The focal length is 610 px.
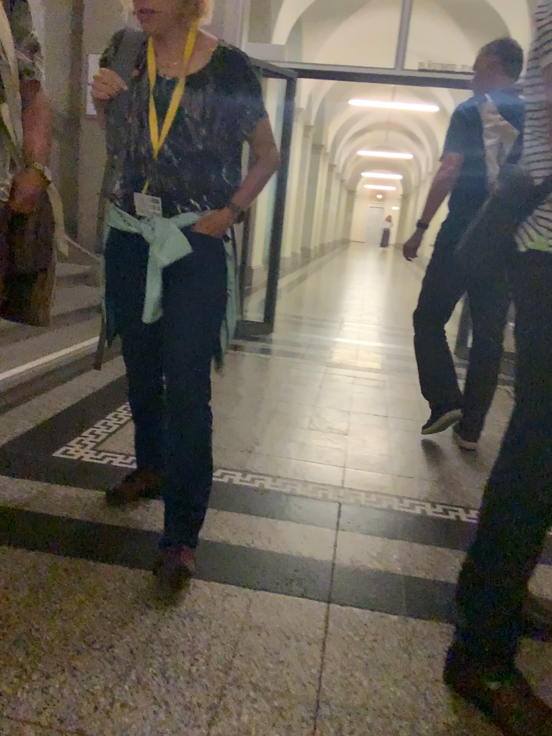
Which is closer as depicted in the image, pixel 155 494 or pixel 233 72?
pixel 233 72

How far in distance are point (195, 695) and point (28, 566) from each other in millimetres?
634

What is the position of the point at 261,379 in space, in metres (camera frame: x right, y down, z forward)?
(-0.08, 0.12, 3.74)

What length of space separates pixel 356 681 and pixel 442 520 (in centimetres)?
90

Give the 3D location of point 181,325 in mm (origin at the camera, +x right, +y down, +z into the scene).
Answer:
(-266, -99, 1729)

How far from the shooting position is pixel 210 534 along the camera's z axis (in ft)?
6.18

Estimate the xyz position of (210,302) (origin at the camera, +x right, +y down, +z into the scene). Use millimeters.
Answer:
(-181, -161, 1696)

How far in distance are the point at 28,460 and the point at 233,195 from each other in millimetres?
1285

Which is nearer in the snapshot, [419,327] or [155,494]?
[155,494]

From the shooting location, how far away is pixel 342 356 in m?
4.55

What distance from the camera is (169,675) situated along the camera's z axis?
130 cm

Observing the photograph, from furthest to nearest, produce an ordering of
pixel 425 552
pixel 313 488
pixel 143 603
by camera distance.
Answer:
pixel 313 488 > pixel 425 552 > pixel 143 603

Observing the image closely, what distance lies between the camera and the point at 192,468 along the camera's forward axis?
68.1 inches

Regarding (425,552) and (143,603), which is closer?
(143,603)

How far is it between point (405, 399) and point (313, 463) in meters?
1.23

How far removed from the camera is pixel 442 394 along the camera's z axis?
2816 millimetres

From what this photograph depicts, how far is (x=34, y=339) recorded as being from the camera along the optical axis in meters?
3.41

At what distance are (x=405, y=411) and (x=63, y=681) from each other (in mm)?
2444

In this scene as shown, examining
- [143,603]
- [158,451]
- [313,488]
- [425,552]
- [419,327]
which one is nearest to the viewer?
[143,603]

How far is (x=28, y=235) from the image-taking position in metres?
1.60

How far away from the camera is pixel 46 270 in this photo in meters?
1.71

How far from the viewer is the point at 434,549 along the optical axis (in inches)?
76.1

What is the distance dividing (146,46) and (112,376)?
6.71ft
